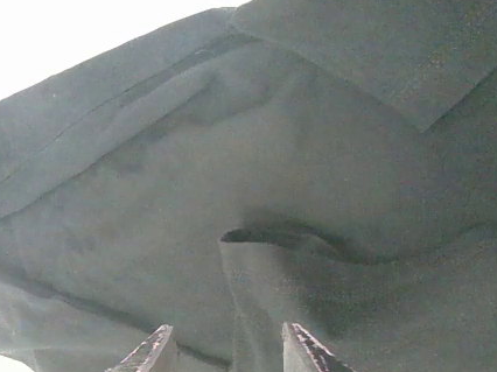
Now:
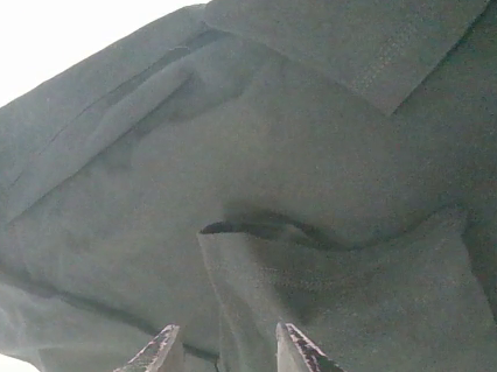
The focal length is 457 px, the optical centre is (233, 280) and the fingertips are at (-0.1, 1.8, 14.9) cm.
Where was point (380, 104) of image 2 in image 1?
[415, 120]
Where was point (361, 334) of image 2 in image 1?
[387, 348]
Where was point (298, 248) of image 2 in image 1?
[324, 260]
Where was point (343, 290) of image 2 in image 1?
[371, 304]
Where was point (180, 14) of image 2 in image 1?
[206, 16]
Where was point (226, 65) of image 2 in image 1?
[253, 71]
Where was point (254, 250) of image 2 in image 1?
[280, 261]
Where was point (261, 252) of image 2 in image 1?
[287, 263]
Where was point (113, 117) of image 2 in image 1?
[126, 117]
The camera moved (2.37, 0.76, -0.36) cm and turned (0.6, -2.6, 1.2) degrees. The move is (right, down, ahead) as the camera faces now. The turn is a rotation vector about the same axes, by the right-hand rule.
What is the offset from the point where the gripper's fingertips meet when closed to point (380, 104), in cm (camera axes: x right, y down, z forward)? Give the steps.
Match in image 1: (415, 120)
Lens distortion: small
With the camera's turn undone = (415, 120) rotated by (-0.6, 2.6, -1.2) degrees = (435, 118)
Parallax in x = 435 − 380 = 55 px
Pixels from centre = 435 − 233 = 202 px
Depth = (focal length × move right − pixels from centre × move ahead) ÷ parallax = (457 × 2.37 − 202 × (-0.36)) ÷ 55 = (1083.09 − (-72.72)) ÷ 55 = 1155.81 ÷ 55 = 21.0 cm
Right of the camera = (x − centre x) × depth ÷ focal length = (380 − 233) × 21.0 ÷ 457 = 6.8 cm
Down from the camera = (y − centre y) × depth ÷ focal length = (104 − 280) × 21.0 ÷ 457 = -8.1 cm
From the fingertips = (right, down, depth) − fingertips = (6.8, -8.1, 21.0) − (-0.1, 1.8, 14.9) = (6.9, -9.9, 6.1) cm
If I closed now, would that point be between the fingertips? no
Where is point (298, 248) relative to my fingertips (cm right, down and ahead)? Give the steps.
Match in image 1: (324, 260)
Lens distortion: small
With the camera's turn undone = (324, 260) rotated by (-0.6, 2.6, -1.2) degrees = (345, 262)
Parallax in x = 345 − 298 = 47 px
Pixels from centre = 345 − 233 = 112 px
Depth = (focal length × move right − pixels from centre × move ahead) ÷ parallax = (457 × 2.37 − 112 × (-0.36)) ÷ 47 = (1083.09 − (-40.32)) ÷ 47 = 1123.41 ÷ 47 = 23.9 cm
Right of the camera = (x − centre x) × depth ÷ focal length = (298 − 233) × 23.9 ÷ 457 = 3.4 cm
Down from the camera = (y − centre y) × depth ÷ focal length = (248 − 280) × 23.9 ÷ 457 = -1.7 cm
From the fingertips = (right, down, depth) − fingertips = (3.4, -1.7, 23.9) − (-0.1, 1.8, 14.9) = (3.5, -3.5, 9.0) cm
If I closed now, would that point be between the fingertips? no
